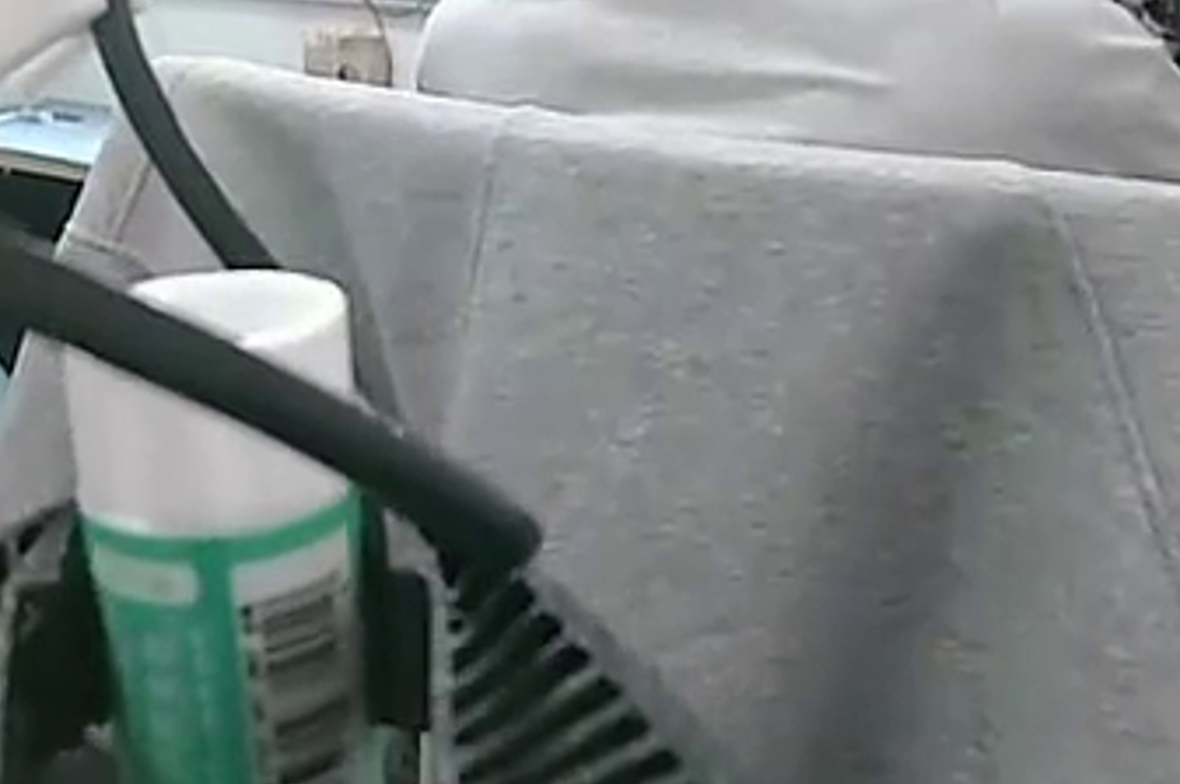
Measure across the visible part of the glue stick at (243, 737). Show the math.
Physical size ≈ 1.9 cm
Edges: (116, 748), (368, 728)
Apparent size = √((368 − 116)² + (748 − 728)²) = 253 px
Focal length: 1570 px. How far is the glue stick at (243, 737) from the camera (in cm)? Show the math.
Depth = focal length × physical size ÷ apparent size = 1570 × 1.9 ÷ 253 = 11.8 cm
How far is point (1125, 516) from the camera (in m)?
0.500
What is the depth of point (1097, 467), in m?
0.504
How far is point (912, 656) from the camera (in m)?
0.521
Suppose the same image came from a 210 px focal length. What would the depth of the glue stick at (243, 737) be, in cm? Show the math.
Depth = focal length × physical size ÷ apparent size = 210 × 1.9 ÷ 253 = 1.6 cm
